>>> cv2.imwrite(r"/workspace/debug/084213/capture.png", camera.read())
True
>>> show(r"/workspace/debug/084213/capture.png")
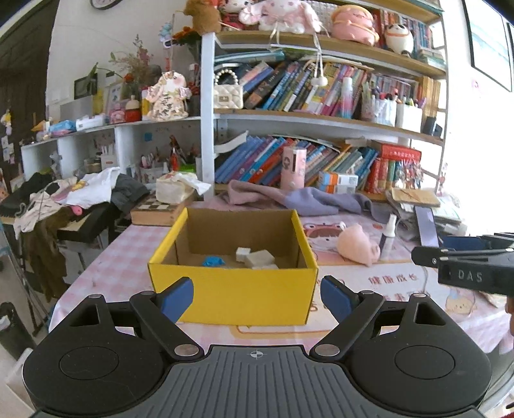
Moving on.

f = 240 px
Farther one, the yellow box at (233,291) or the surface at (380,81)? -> the surface at (380,81)
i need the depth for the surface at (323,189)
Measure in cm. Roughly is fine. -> 85 centimeters
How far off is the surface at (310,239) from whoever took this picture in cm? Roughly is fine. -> 63 centimeters
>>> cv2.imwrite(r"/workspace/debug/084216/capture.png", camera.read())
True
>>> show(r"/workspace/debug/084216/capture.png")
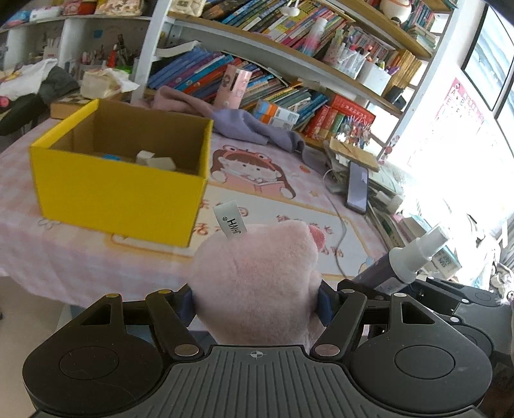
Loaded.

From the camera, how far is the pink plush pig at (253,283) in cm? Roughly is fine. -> 11 centimeters
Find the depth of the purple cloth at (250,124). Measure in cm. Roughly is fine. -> 69 centimeters
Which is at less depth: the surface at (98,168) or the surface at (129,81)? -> the surface at (98,168)
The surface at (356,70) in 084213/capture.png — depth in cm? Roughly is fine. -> 71 centimeters
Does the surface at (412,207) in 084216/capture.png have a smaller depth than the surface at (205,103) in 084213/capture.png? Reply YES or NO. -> NO
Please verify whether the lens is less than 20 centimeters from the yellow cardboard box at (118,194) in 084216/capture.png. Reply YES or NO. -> NO
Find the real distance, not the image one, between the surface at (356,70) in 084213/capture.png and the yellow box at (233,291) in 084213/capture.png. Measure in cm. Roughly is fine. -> 86 centimeters
